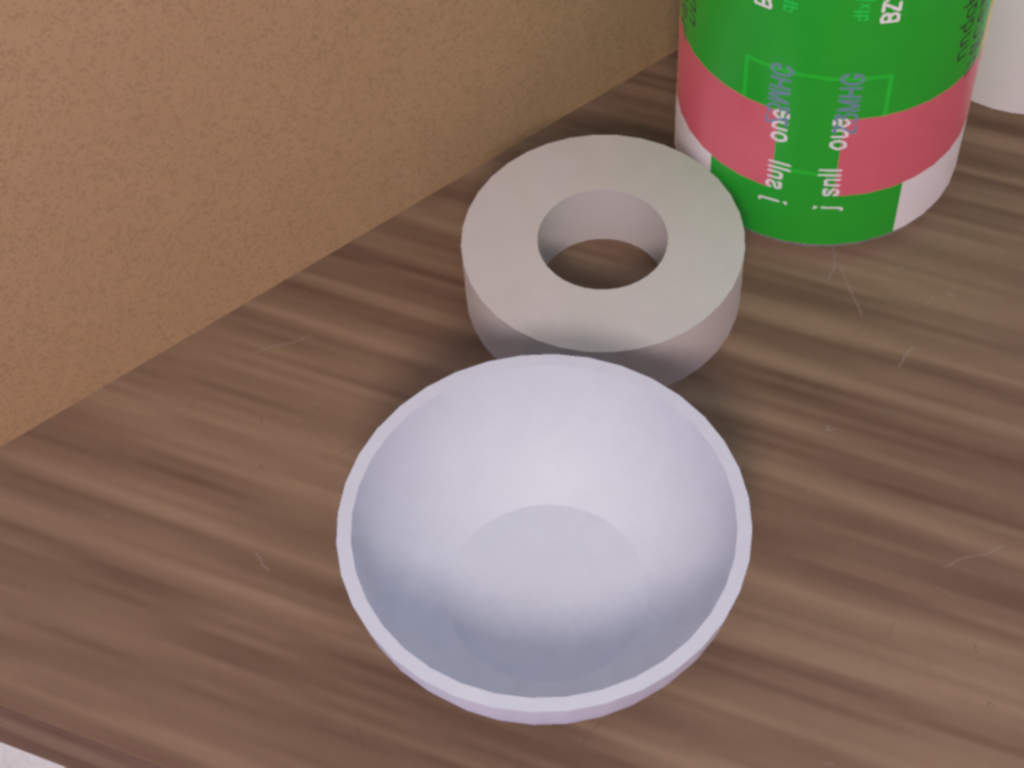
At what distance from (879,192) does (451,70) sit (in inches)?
4.32

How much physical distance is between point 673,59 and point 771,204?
0.244 ft

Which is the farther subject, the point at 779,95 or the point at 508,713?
the point at 779,95

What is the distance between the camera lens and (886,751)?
1.222 feet

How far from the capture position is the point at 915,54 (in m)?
0.397

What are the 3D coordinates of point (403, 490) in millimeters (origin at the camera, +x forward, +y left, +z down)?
(393, 24, 24)

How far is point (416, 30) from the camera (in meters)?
0.423

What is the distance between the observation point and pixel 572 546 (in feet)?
1.312

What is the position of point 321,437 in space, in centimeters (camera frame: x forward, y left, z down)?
(42.5, 4.6, 1.3)

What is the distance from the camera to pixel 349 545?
368 mm

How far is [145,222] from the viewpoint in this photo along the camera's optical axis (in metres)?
0.408

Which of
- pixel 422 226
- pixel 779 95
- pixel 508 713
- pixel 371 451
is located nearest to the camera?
pixel 508 713

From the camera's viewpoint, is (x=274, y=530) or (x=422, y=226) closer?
(x=274, y=530)

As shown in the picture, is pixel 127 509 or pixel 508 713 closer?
pixel 508 713

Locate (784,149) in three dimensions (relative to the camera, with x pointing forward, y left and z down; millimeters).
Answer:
(422, -65, -56)

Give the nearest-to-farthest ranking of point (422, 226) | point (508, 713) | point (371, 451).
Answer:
point (508, 713) < point (371, 451) < point (422, 226)

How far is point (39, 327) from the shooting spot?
1.341 ft

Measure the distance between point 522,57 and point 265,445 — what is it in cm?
12.0

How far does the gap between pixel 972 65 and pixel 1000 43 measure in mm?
47

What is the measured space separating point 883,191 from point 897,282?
0.025 m

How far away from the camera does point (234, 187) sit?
1.375ft

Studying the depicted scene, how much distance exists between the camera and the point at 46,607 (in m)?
0.401

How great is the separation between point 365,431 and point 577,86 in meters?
0.118
